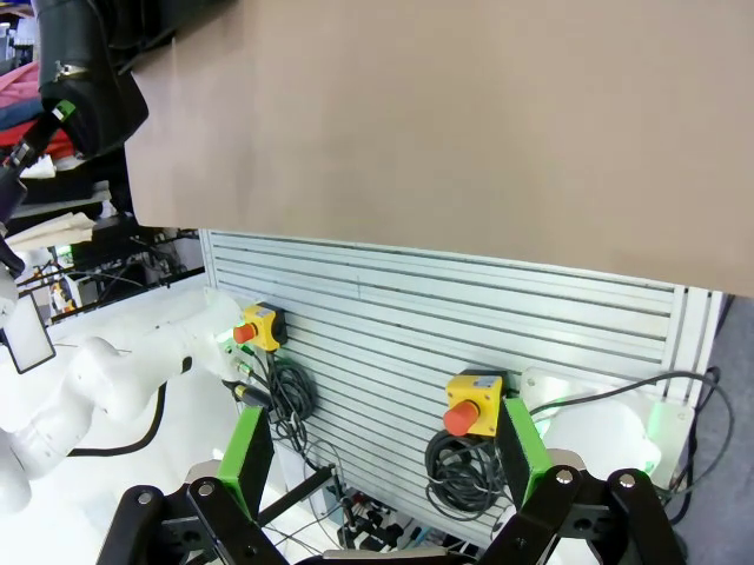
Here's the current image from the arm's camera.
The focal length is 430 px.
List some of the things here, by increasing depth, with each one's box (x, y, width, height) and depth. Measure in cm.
coiled black cable: [425, 431, 82, 90], 64.8 cm
coiled black cable: [242, 347, 77, 124], 90.6 cm

